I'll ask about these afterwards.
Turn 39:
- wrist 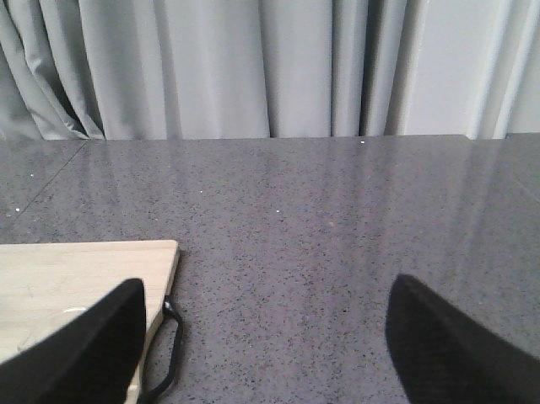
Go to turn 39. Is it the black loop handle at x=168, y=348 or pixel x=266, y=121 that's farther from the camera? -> Pixel x=266, y=121.
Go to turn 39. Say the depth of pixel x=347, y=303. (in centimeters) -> 39.0 centimeters.
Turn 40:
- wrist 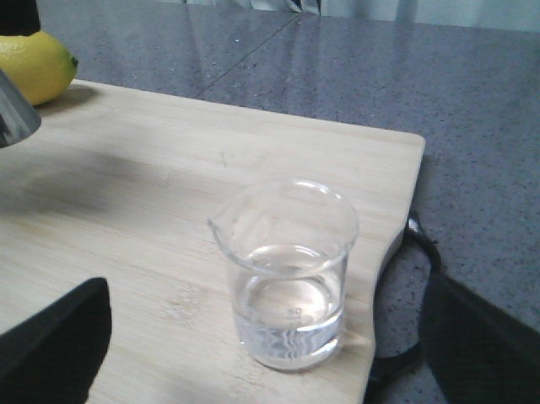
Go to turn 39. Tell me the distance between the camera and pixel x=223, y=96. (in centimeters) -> 69.7 centimeters.
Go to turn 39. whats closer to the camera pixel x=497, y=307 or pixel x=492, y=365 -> Pixel x=492, y=365.
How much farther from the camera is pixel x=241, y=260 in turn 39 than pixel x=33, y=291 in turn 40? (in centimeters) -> 25.3 centimeters.
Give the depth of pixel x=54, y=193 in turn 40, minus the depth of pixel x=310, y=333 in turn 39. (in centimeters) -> -10.4 centimeters.
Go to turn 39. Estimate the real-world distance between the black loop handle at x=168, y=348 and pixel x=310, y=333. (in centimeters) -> 12.0 centimeters.
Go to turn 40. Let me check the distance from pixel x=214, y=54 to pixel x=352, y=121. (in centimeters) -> 22.1 centimeters.
